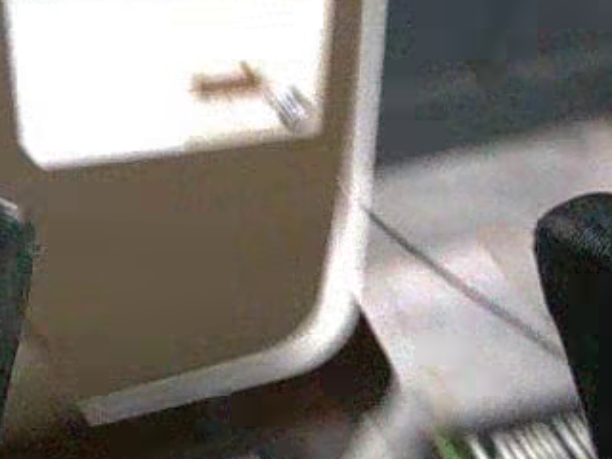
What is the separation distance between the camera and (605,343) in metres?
0.091

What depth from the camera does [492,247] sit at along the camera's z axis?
109.2 cm

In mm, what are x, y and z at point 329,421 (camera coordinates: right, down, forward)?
(12, 103, 427)

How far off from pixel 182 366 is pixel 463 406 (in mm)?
682

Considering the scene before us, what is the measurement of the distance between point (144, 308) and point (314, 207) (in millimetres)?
74

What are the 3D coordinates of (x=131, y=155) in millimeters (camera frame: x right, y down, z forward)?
(-56, -24, 243)

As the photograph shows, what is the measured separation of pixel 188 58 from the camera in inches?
9.36

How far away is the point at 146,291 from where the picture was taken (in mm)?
277

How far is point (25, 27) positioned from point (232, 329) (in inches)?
5.84

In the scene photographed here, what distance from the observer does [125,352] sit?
0.953 feet

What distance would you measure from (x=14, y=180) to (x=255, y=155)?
0.081 metres

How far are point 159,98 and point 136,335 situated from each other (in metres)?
0.096

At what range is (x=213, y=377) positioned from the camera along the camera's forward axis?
1.062 ft

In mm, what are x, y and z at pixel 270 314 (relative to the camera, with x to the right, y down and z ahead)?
(-15, 34, 316)

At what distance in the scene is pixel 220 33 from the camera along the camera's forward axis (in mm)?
239

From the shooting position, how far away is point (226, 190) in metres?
0.269

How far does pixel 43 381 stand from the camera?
0.915ft

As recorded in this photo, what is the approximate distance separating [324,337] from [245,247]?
7.4 centimetres
